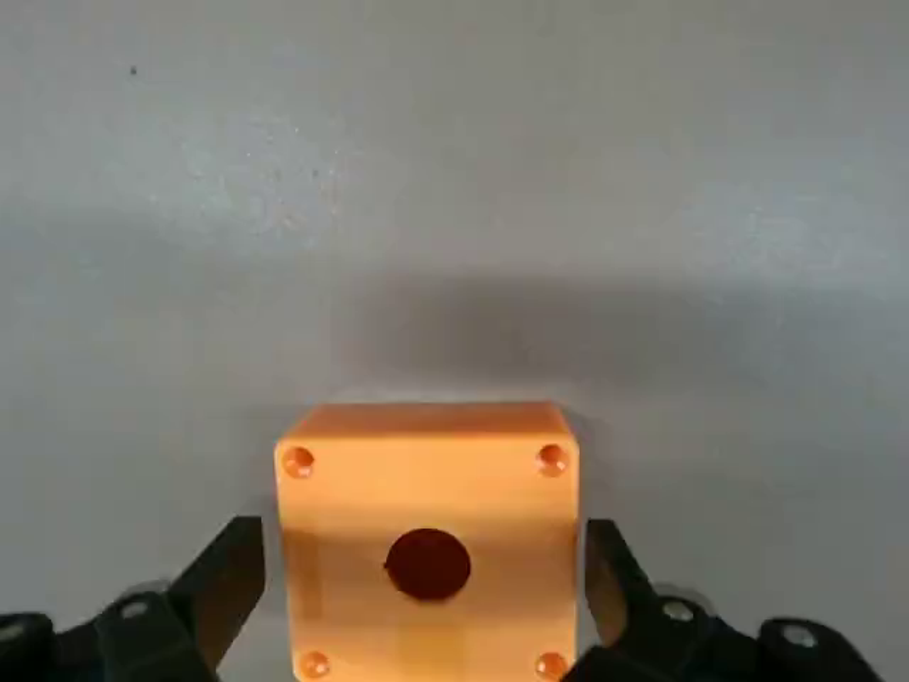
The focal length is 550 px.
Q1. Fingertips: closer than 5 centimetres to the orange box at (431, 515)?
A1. yes

